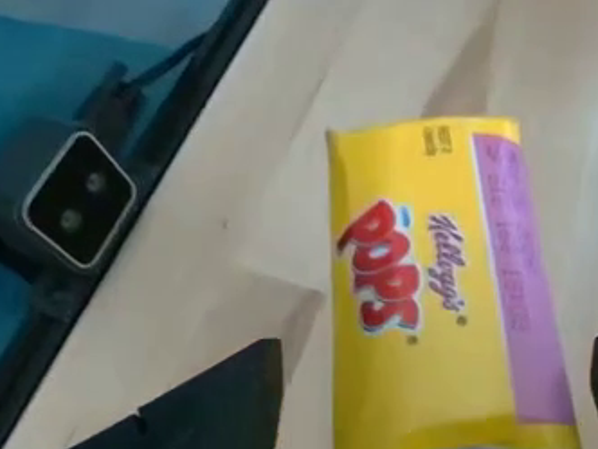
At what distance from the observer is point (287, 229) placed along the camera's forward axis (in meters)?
0.26

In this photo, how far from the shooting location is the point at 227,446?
0.266 ft

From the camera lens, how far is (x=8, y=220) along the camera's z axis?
0.23 metres

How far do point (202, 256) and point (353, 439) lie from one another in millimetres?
180

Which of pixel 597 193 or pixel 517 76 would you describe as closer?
pixel 597 193

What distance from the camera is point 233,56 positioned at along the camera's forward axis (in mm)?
324

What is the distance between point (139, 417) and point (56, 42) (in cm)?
59.2

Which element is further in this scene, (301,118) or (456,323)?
(301,118)

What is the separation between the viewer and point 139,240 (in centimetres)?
27.3

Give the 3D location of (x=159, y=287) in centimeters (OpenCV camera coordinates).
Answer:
(-5.8, 2.7, 25.9)

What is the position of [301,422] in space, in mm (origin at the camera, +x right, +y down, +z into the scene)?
(2, 74, 216)

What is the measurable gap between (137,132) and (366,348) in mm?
216

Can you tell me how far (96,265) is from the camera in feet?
0.85

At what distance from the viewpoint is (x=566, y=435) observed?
0.08m

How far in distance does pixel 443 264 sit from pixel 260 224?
0.569 ft

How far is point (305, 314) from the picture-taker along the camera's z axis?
23.8cm

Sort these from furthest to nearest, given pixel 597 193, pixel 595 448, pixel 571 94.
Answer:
pixel 571 94
pixel 597 193
pixel 595 448

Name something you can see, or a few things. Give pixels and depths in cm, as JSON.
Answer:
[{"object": "yellow box", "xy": [445, 318], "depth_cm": 9.2}]
